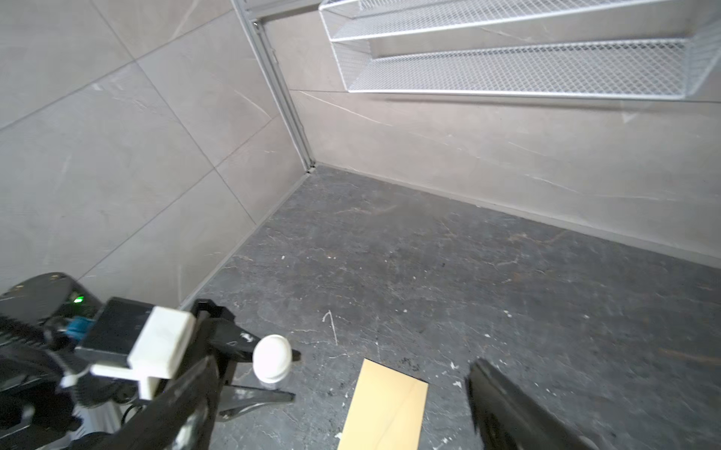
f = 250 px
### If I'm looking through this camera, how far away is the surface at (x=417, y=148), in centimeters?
62.2 cm

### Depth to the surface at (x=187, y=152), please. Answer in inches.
24.8 in

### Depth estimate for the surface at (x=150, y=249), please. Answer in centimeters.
62.5 cm

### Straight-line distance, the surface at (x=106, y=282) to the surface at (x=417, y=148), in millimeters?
782 mm

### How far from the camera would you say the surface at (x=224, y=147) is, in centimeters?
69.7 cm

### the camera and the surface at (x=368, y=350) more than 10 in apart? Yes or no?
yes

